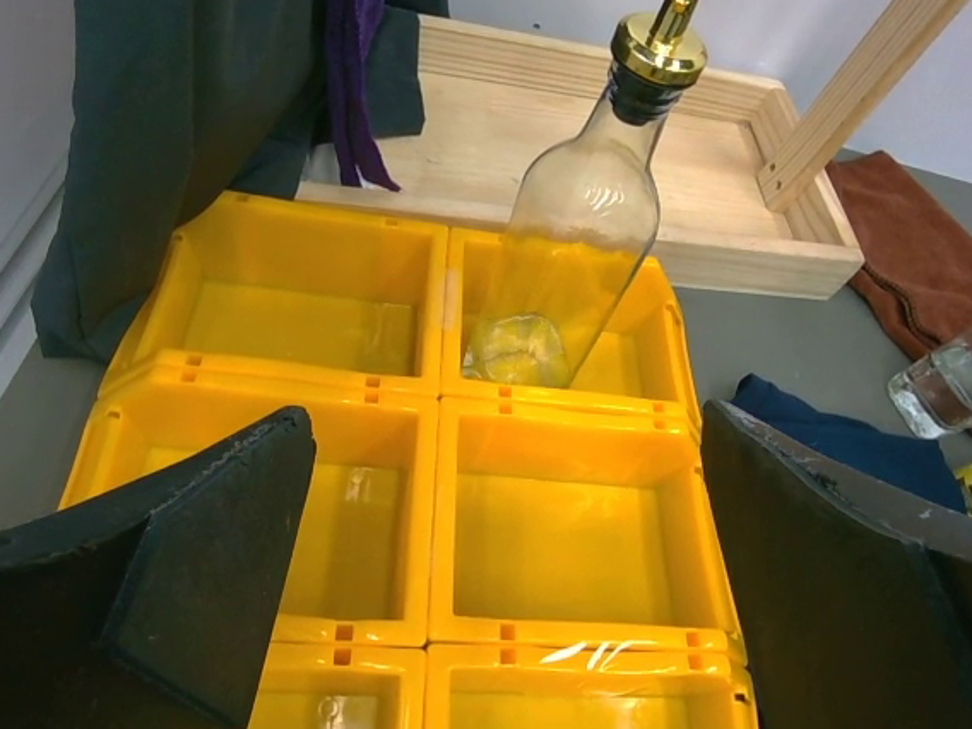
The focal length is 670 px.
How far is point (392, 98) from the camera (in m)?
0.552
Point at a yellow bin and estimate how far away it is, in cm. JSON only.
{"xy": [577, 538], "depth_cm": 40.3}
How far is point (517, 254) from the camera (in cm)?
32.6
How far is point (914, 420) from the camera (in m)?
0.512
